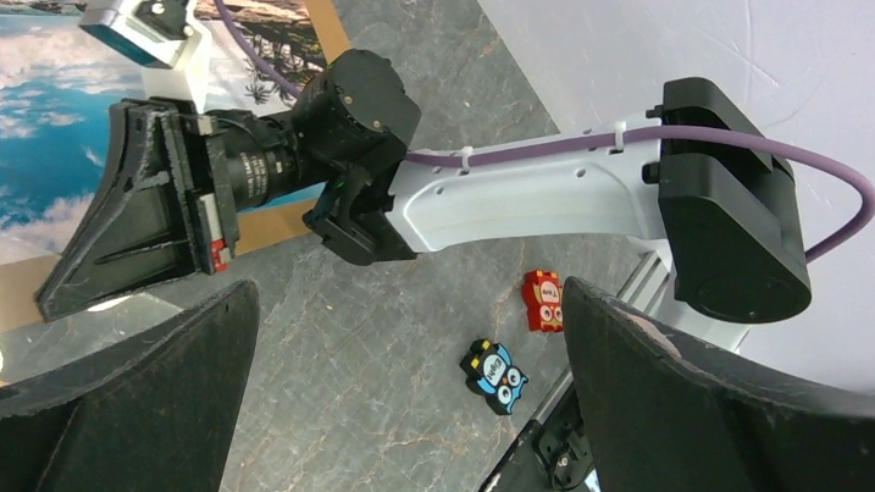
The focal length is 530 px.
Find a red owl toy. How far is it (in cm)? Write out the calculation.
Location: (541, 286)
Endpoints: (542, 271), (542, 331)
Apparent size = 331 - 271 = 60 px
Real size: about 7.0 cm
Depth = focal length * real size / apparent size = 530 * 7.0 / 60 = 61.8 cm
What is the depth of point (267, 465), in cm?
39.8
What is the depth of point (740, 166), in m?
0.294
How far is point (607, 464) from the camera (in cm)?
11.4
